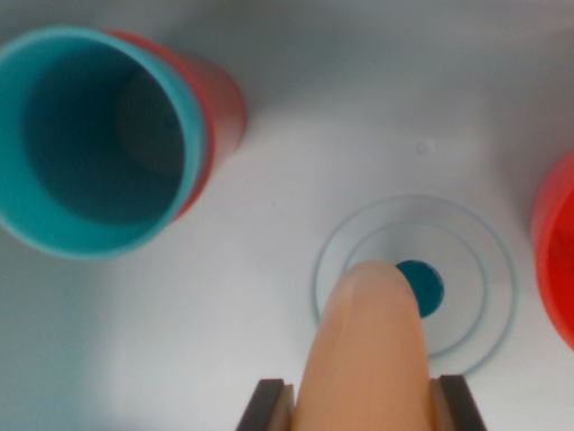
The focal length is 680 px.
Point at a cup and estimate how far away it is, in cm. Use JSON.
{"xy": [95, 141], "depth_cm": 16.6}
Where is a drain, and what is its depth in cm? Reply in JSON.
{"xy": [417, 274], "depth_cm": 19.8}
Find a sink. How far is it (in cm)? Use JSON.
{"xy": [370, 38], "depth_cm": 18.4}
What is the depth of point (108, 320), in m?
0.199
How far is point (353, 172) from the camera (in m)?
0.193
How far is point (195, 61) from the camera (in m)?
0.162
